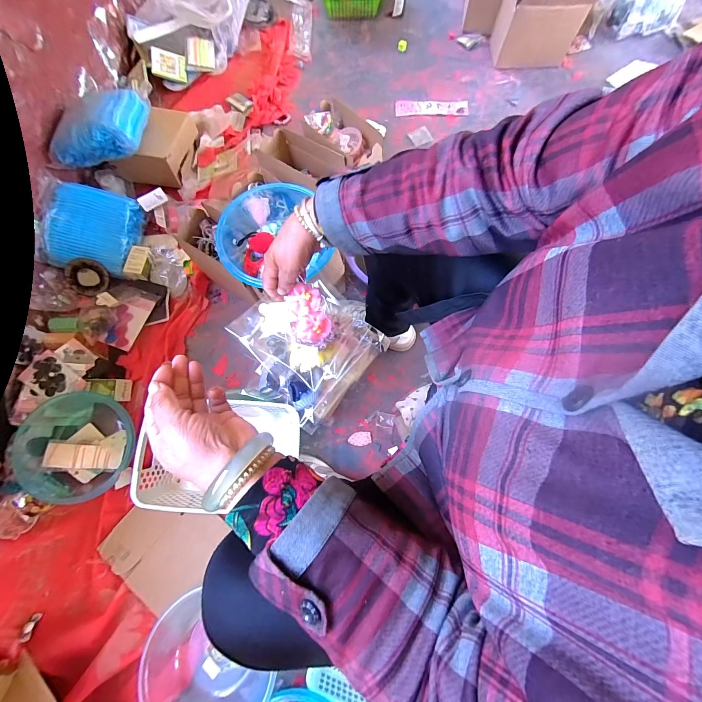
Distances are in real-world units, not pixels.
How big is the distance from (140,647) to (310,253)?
809 mm

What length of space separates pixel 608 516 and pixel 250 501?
21.7 centimetres

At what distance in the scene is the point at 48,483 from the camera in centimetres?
70.4

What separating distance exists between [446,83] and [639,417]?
54.09 inches

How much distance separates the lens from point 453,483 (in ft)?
0.771

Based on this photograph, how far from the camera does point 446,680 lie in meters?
0.195

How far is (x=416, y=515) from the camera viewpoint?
34.3 cm

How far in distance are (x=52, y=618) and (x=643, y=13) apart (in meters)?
2.418

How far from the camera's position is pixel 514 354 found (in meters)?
0.230

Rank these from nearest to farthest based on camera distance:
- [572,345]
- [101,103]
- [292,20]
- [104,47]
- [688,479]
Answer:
1. [688,479]
2. [572,345]
3. [101,103]
4. [104,47]
5. [292,20]

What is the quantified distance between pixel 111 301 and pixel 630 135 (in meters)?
0.990

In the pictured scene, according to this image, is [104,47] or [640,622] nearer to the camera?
[640,622]

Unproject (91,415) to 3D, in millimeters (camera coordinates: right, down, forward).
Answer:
(-615, 152, 755)

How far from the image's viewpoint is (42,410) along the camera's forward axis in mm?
700

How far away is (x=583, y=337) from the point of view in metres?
0.187

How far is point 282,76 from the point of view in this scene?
1.119 metres

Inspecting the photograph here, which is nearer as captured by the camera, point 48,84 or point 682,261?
point 682,261

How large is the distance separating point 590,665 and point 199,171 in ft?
4.023

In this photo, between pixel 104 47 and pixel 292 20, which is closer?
pixel 104 47

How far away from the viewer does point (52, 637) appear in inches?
24.72

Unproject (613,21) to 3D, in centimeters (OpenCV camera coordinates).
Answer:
(94.7, -118.8, 115.0)

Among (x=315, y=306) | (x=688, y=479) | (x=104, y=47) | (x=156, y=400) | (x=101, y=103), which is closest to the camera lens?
(x=688, y=479)

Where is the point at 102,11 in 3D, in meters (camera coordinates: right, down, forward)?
(-0.777, -1.061, 0.997)
